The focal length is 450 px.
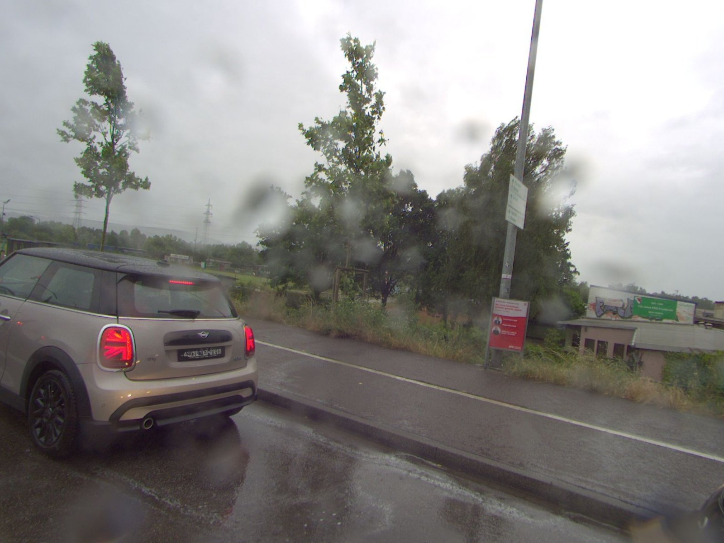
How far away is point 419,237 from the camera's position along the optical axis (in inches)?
1576

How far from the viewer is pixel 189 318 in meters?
3.65

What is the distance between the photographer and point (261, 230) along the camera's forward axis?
44503 mm

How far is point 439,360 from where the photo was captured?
8.16 m

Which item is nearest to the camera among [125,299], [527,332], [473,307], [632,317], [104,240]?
[125,299]

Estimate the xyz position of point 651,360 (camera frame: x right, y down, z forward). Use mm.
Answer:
(10838, 3202, 16335)

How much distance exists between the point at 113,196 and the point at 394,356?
14.3m

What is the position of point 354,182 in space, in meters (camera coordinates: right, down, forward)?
(-0.17, -2.00, 10.49)

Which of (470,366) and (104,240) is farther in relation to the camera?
(104,240)

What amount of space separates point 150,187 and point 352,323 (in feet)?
38.4

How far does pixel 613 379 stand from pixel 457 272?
28.7 meters

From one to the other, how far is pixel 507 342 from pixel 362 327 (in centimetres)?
298

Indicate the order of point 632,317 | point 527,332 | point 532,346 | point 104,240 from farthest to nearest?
point 632,317 → point 104,240 → point 532,346 → point 527,332

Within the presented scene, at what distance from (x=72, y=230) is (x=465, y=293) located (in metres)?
25.8

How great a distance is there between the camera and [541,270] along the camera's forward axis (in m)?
35.7

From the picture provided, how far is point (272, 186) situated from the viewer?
145 feet

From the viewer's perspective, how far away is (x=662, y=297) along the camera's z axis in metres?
47.3

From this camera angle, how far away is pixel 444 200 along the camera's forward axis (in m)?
39.3

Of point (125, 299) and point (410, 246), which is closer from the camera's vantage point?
point (125, 299)

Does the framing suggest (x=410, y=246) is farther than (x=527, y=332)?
Yes

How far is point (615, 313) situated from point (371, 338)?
162 ft

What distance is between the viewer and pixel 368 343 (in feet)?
29.9

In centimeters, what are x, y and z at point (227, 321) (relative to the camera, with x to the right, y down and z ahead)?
(-119, 43, 399)
